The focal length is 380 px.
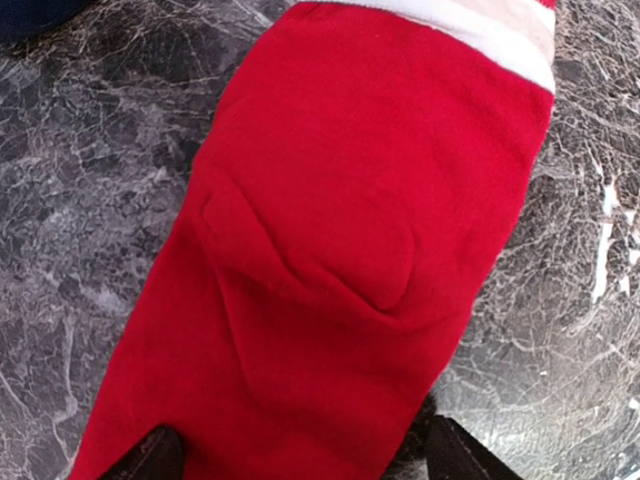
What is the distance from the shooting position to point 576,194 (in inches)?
3.95

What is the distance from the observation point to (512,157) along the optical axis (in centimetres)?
9.4

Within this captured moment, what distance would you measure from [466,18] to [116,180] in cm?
10.9

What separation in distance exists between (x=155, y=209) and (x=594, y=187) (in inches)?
5.22

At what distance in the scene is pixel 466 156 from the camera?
9.1 centimetres

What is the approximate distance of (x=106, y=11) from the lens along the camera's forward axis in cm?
9.4

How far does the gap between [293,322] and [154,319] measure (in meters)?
0.036

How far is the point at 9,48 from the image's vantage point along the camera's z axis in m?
0.092

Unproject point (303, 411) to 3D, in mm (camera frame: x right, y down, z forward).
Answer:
(-4, 42, 87)

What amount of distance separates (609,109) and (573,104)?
0.018m

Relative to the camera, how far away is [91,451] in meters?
0.087

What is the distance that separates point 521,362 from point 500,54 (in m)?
0.090

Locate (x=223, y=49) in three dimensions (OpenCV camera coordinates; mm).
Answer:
(-27, -54, 96)

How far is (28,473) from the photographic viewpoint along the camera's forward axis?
9.0 centimetres

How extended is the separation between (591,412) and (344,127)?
0.405ft

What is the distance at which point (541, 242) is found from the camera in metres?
0.099

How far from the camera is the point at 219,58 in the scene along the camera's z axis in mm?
96

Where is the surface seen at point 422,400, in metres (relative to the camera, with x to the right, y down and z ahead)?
(0.027, 0.042, 0.092)
